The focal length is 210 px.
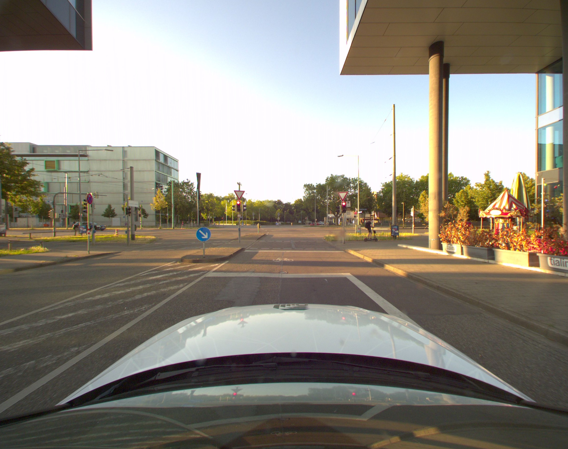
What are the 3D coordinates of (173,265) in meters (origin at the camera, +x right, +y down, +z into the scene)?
(-4.19, 1.51, 7.79)

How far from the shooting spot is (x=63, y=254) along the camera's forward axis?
36.0ft

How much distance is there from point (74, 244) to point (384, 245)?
2267 centimetres

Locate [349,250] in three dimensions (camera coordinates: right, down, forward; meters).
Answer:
(3.40, 1.49, 11.80)

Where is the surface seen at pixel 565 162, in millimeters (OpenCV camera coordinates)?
(10145, -2191, 7754)

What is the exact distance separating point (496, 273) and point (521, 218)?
5118 millimetres

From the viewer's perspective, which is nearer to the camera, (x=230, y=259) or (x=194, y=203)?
(x=230, y=259)

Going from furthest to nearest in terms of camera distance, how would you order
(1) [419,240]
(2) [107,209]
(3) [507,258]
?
1. (2) [107,209]
2. (1) [419,240]
3. (3) [507,258]

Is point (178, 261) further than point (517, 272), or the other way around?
point (178, 261)

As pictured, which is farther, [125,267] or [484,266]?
[125,267]

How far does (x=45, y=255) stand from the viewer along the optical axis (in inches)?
414

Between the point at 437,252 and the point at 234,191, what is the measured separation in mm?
12846

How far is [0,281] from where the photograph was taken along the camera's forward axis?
19.9 feet

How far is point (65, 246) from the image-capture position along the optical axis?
49.3 ft

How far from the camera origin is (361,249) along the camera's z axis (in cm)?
1169

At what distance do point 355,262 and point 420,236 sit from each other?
16.3m

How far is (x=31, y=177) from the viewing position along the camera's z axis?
2548 cm

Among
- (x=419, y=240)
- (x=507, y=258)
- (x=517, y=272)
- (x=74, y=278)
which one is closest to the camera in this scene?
(x=517, y=272)

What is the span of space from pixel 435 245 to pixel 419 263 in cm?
506

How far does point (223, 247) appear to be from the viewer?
40.1 ft

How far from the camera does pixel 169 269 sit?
278 inches

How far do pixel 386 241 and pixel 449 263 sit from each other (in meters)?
9.86

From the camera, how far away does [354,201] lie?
68.7m
